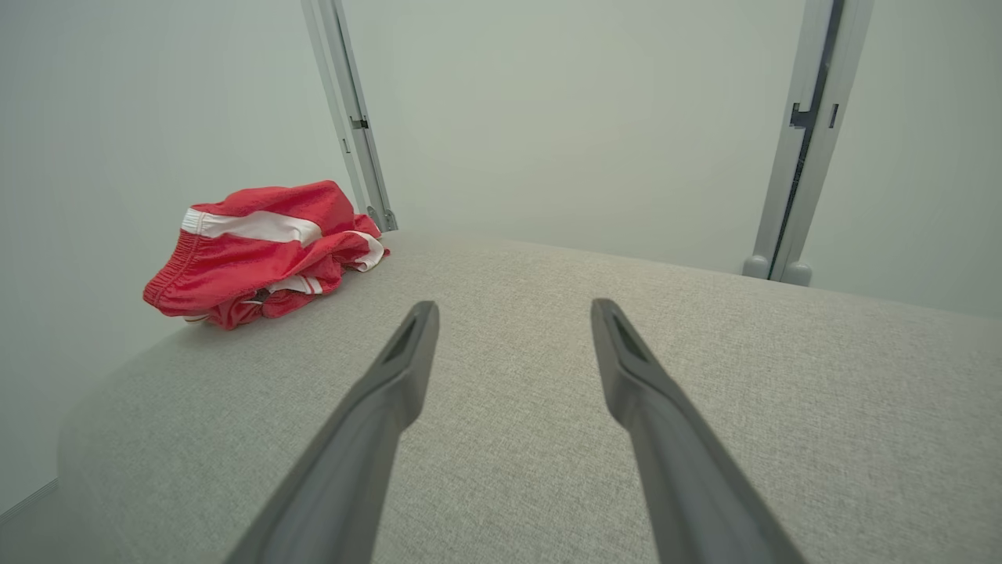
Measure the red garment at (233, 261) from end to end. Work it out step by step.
True size: about 28.2 cm
Endpoints: (144, 290), (369, 218)
Apparent size = sqrt((369 - 144)^2 + (290 - 218)^2) = 236 px
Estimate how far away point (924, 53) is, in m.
0.48
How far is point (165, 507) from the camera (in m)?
0.26
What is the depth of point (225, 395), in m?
0.33
